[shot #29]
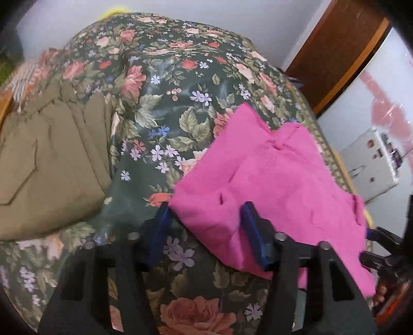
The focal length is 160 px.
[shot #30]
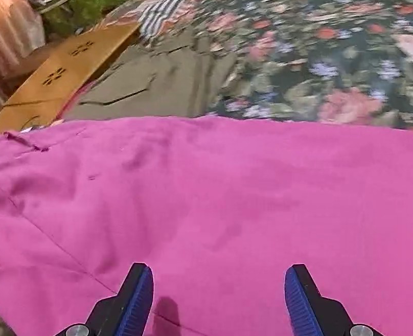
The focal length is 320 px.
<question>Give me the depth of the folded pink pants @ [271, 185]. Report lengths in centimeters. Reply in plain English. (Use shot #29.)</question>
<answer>Roughly 11.8 centimeters from the viewpoint.</answer>
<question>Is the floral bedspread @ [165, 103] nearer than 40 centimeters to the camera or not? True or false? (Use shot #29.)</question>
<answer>true</answer>
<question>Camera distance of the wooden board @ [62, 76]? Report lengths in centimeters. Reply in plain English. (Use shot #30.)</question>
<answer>75.6 centimeters from the camera.</answer>
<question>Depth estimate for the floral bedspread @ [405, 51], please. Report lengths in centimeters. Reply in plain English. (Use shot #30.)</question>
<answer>28.8 centimeters.</answer>
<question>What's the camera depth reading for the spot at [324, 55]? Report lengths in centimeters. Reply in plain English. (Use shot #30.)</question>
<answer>That's 32.9 centimeters.</answer>
